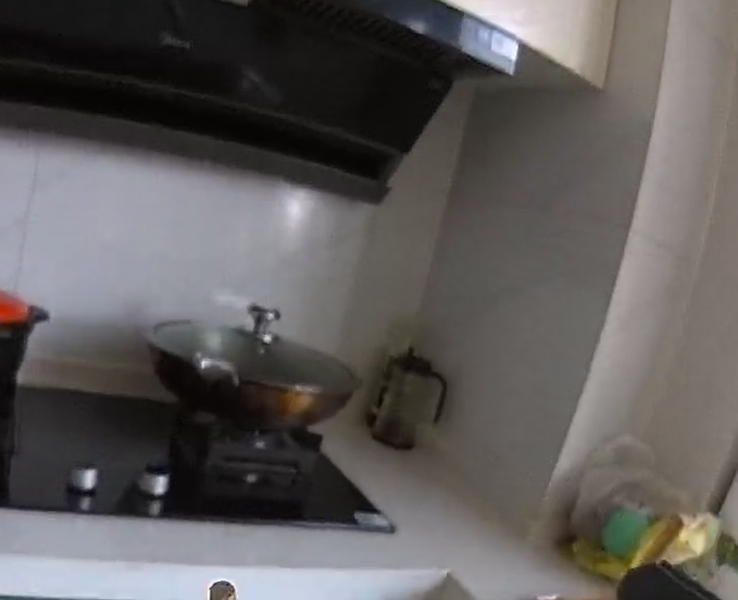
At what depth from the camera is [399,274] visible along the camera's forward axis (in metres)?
1.366

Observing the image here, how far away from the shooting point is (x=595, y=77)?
102.6 cm

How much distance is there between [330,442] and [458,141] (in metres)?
0.669

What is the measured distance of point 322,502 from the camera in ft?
2.942

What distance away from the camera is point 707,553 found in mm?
868

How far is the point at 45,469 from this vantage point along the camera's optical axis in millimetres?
740

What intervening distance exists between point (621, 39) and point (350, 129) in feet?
1.617

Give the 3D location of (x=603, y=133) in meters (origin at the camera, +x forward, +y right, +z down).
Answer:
(1.032, 0.386, -0.285)

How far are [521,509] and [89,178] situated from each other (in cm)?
88.9

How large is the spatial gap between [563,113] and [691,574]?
2.493ft

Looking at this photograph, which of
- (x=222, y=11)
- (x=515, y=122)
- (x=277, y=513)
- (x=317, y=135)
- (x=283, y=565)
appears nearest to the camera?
(x=283, y=565)

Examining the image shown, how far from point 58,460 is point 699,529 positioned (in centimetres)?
89.1

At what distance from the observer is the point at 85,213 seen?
1.064 m

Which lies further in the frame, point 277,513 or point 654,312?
point 654,312

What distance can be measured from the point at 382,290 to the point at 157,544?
31.12 inches

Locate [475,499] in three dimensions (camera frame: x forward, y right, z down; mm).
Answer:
(1109, 190, 330)

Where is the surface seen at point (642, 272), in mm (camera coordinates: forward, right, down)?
(989, 426, -63)

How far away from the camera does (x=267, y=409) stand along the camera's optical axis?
0.858 meters

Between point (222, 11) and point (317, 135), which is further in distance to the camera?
point (317, 135)

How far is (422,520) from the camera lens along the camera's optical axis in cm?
94.6

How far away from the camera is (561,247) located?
108.2 cm

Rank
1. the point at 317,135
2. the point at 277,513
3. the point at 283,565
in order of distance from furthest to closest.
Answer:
the point at 317,135, the point at 277,513, the point at 283,565
